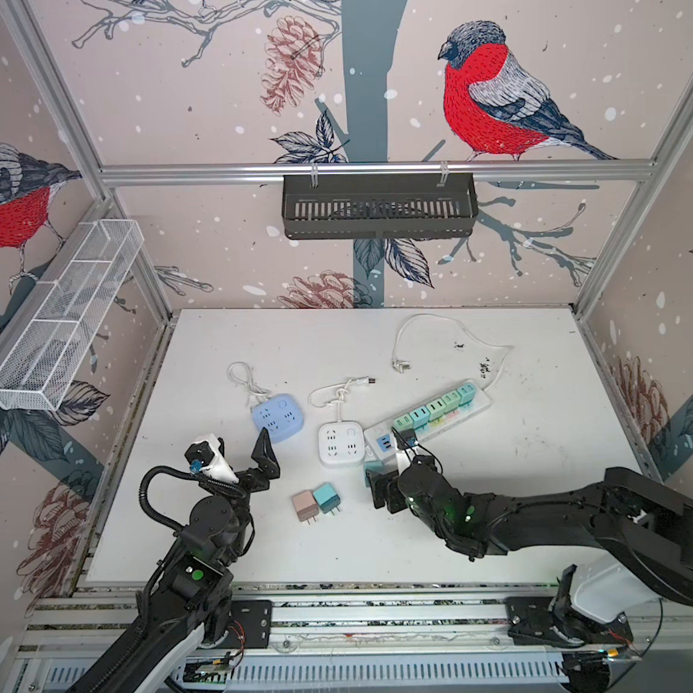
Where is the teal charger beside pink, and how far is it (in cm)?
(327, 499), 86.8 cm
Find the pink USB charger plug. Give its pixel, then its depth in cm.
(305, 503), 87.0 cm
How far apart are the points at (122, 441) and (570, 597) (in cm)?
96.4
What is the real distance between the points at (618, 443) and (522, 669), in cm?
52.1
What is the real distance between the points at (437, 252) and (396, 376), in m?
0.345
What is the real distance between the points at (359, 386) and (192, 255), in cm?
54.8
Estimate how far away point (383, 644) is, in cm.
73.2
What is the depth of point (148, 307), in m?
1.217
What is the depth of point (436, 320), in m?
1.207
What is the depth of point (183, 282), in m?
1.205
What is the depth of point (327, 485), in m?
0.894
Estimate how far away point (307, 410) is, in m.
1.039
